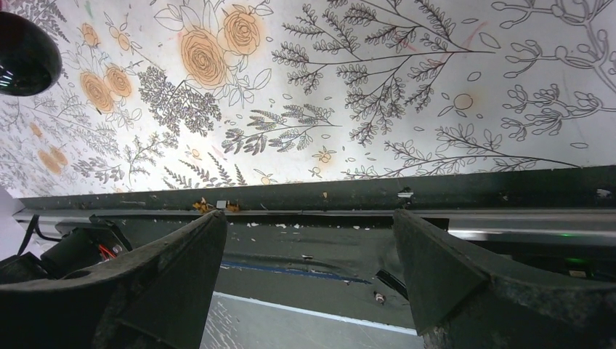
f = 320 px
Query: The point at [256, 76] and the point at [514, 86]: distance? (in centimeters) Digits only.
Result: 15.0
Query: how far away is the point at [372, 219] from the camera in this shot
(in centimeters) Digits only.
Result: 24.6
Query: Is it the point at [316, 134] or the point at [514, 86] that's farther from the camera?
Result: point at [316, 134]
Query: Depth reading at the point at [237, 180]? (in centimeters) Digits only.
Result: 27.9
Query: Tell me which of the point at [160, 248] and the point at [122, 190] sits nearer to the lens.
Result: point at [160, 248]
Query: I want to know how far the point at [237, 180] is from the point at [316, 134]. (in centimeters) Digits only.
Result: 9.9
Query: Compute the depth of the point at [256, 76] in camera coordinates. (in centimeters) Digits only.
Result: 21.1
